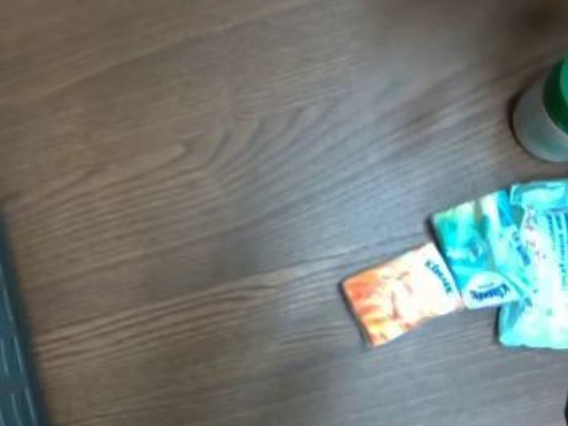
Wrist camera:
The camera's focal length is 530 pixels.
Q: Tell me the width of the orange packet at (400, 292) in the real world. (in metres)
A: Approx. 0.048 metres.
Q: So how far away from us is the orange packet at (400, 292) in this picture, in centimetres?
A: Approx. 37.4 centimetres.
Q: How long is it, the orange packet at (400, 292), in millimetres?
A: Approx. 73 millimetres.
